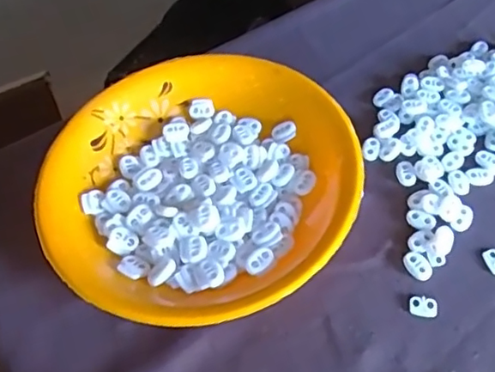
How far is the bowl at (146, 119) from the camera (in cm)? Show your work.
Edge pixels: (34, 190), (362, 190)
True size ≈ 26.1 cm
Apparent size = 362 − 34 = 328 px
Focal length ≈ 560 px
Distance from the camera = focal length × true size / apparent size = 560 × 26.1 / 328 = 44.6 cm
